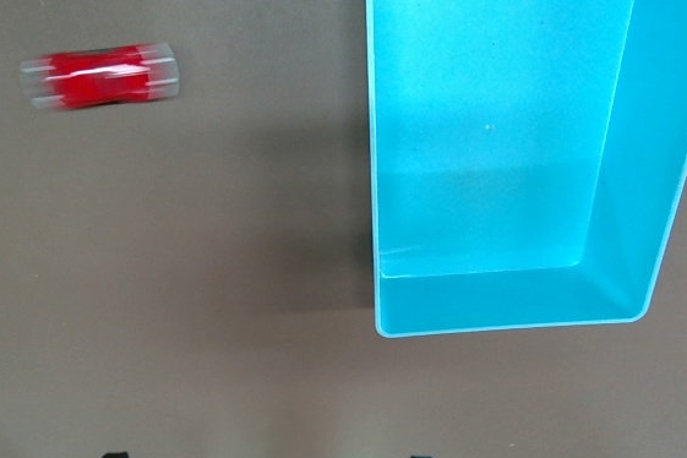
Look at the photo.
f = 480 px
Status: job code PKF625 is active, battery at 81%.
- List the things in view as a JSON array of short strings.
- ["open blue plastic bin", "red item with clear ends", "brownish-grey surface", "two dark tips at the bottom edge"]
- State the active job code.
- The active job code is PKF625.
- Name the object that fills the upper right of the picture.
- An open blue plastic bin
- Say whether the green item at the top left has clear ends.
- The item at the top left does have clear ends, but it is red, not green.
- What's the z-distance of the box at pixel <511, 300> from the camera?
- approximately 46.9 centimetres
